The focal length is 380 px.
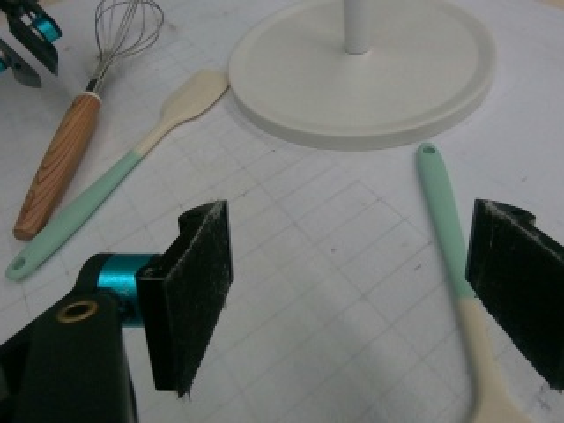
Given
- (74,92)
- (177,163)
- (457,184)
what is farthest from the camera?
(74,92)

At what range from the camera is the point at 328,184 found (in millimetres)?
231

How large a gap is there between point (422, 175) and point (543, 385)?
4.70 inches

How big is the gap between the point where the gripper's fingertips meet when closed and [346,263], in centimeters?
8.8

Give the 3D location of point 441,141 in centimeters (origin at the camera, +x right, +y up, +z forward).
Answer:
(10.2, 4.4, 23.6)

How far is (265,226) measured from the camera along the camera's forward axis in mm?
219

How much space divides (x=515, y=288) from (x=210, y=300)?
6.8 cm

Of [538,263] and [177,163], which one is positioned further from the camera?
[177,163]

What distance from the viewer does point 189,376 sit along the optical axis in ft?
0.248

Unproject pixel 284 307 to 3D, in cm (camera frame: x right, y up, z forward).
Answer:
(0.2, -4.7, 18.7)

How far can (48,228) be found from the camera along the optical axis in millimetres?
238

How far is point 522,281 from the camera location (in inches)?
3.02

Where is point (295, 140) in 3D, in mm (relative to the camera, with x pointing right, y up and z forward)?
(9, 48, 256)

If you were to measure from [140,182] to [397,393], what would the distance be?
20.0 cm

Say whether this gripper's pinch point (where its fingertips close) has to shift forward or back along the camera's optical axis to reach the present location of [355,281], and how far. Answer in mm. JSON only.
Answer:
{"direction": "forward", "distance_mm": 77}

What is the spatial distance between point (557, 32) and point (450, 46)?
3.85 inches

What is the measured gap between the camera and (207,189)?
0.806 ft

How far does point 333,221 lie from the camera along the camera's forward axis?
213 millimetres

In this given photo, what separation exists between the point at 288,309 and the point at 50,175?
0.588 feet

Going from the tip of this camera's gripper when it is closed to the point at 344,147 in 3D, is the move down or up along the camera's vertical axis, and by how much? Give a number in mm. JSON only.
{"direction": "up", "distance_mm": 49}

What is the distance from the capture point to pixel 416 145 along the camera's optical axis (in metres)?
0.238

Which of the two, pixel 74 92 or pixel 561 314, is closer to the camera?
pixel 561 314

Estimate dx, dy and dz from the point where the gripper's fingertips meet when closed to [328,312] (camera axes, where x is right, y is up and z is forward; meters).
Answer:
(0.005, -0.040, 0.070)

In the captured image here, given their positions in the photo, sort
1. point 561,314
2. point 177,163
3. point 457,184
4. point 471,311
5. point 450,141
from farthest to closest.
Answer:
point 177,163
point 450,141
point 457,184
point 471,311
point 561,314

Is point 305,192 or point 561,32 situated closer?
point 305,192

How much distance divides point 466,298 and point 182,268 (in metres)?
0.141

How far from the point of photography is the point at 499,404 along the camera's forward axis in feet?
0.459
